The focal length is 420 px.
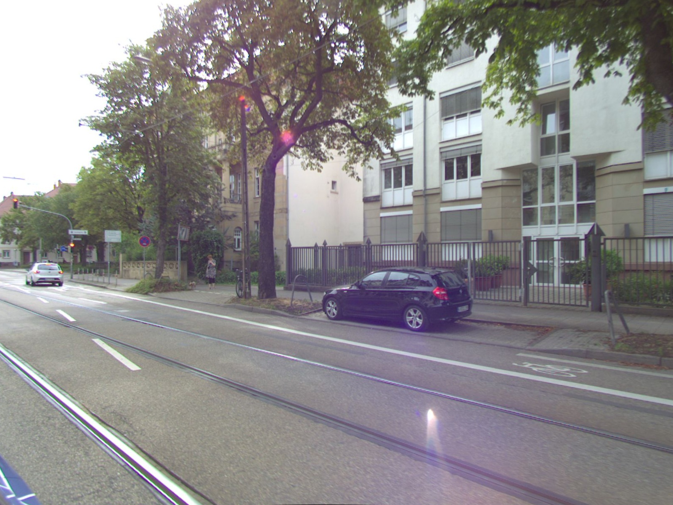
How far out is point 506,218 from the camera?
19.1 m

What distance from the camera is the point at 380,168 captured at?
78.5ft

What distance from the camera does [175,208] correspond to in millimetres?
26357

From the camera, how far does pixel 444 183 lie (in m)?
21.3

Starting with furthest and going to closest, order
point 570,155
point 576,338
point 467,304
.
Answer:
point 570,155 → point 467,304 → point 576,338

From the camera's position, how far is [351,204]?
33.0 metres

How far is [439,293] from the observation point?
9.38m

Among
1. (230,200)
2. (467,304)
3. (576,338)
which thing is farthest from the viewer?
(230,200)

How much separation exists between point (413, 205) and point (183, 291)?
12.7 meters

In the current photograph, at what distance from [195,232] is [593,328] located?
24.0 m

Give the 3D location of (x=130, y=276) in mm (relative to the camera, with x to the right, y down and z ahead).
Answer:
(-16344, 1828, 32871)

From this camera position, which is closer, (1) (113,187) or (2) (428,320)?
(2) (428,320)

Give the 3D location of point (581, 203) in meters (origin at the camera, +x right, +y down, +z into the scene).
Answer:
(10.08, -1.98, 17.55)

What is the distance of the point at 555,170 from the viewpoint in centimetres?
1946

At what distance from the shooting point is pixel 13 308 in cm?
1423

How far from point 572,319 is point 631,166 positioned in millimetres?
8594

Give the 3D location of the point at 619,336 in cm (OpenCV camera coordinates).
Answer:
(564, 162, 853)

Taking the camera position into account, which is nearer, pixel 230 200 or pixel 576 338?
pixel 576 338

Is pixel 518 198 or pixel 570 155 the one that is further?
pixel 518 198

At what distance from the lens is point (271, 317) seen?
12.9 metres

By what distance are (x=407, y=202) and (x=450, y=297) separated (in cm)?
1394

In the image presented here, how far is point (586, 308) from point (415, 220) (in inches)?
441

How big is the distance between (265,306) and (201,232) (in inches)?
625
